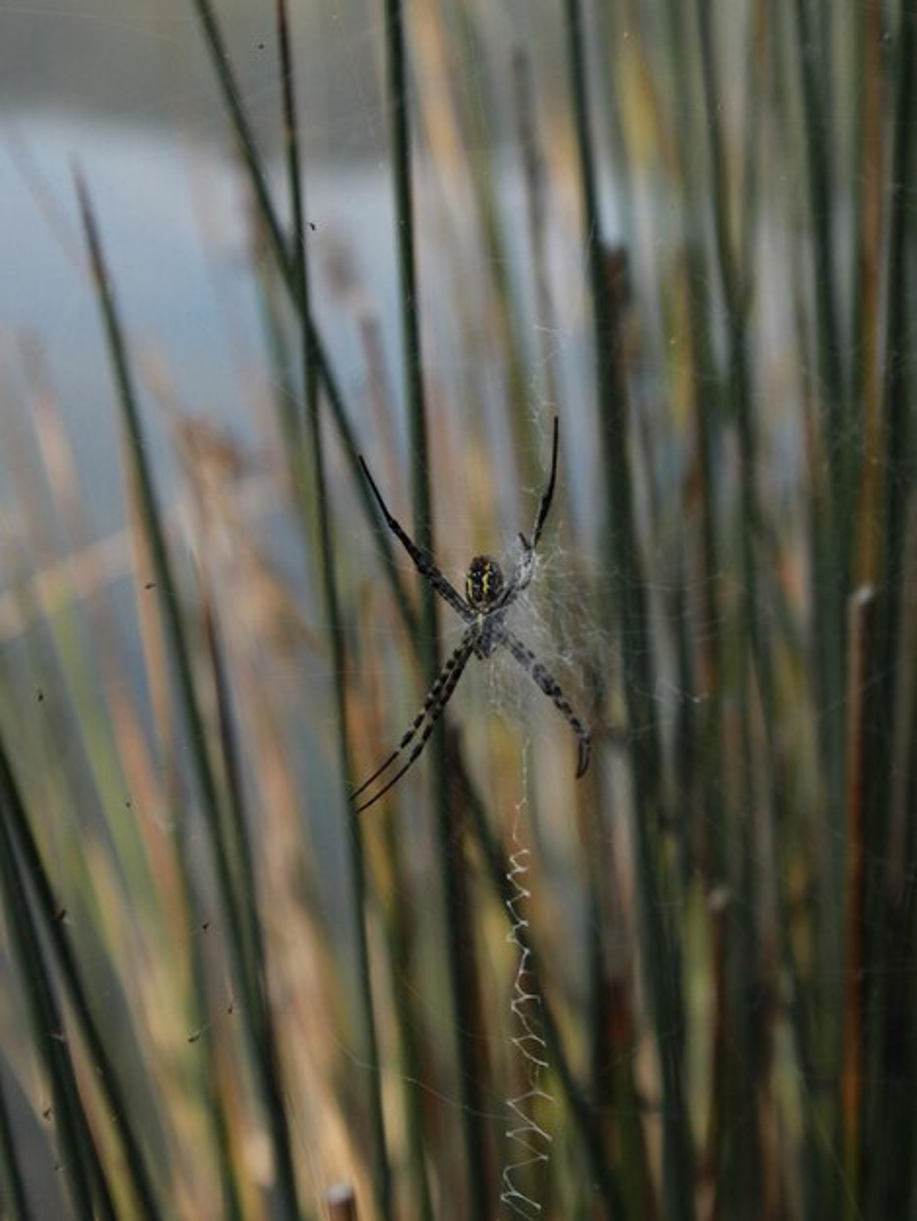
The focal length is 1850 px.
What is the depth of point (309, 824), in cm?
26.9
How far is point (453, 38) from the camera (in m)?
0.252
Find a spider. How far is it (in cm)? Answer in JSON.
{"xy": [477, 632], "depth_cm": 27.4}
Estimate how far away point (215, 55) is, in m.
0.252
